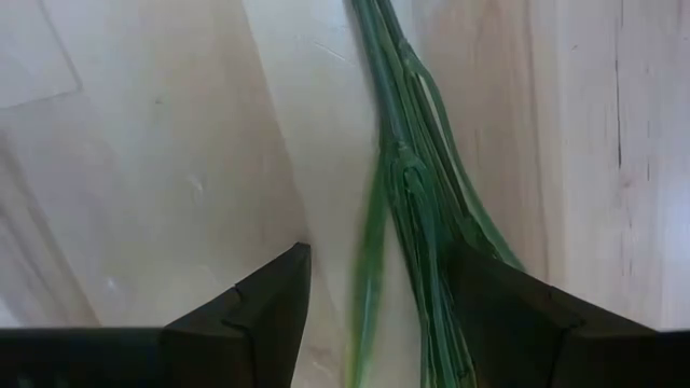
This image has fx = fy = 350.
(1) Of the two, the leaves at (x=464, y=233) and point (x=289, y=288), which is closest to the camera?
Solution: Point (x=289, y=288)
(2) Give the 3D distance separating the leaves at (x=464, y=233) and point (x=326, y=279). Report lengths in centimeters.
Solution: 5 centimeters
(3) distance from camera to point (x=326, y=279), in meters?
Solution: 0.11 meters
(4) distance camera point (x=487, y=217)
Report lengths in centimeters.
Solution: 11 centimeters
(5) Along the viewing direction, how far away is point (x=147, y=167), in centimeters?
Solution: 9 centimeters
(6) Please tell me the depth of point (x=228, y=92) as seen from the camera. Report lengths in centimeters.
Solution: 9 centimeters
